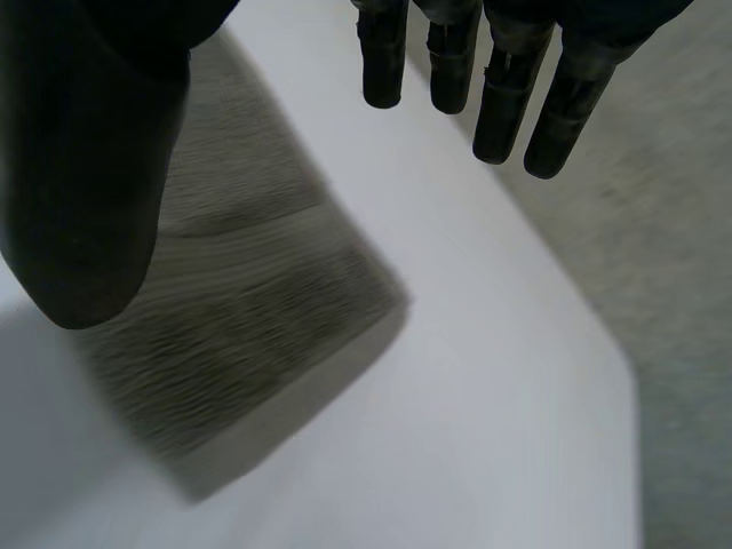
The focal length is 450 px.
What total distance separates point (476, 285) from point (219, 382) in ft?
0.934

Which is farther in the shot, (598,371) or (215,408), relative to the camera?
(598,371)

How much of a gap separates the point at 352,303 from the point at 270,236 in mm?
68

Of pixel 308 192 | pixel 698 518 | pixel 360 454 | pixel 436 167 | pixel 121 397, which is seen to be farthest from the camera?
pixel 698 518

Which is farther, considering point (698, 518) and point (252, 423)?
point (698, 518)

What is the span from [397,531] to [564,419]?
251 millimetres

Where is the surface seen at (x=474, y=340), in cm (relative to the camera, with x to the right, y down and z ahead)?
(9.2, 5.7, 37.2)

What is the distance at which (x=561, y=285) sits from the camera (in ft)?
1.994

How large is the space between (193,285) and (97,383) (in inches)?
2.57

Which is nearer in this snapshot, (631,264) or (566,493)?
(566,493)

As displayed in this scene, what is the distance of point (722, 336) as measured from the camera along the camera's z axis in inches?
23.25

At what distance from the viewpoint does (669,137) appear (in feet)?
1.777

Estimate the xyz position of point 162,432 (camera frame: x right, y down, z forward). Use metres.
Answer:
(-0.078, 0.064, 0.176)

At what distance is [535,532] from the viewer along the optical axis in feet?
0.986

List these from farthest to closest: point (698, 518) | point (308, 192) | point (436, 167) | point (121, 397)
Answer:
point (698, 518), point (436, 167), point (308, 192), point (121, 397)

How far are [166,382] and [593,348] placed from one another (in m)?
0.542

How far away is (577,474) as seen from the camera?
381 millimetres

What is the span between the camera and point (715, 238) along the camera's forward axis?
0.556 metres

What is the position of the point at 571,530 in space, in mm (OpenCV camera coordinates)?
(155, 193, 331)

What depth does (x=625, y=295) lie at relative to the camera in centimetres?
63.1

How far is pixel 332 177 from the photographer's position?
353 mm

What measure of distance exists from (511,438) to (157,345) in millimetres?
265

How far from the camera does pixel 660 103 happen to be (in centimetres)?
53.4
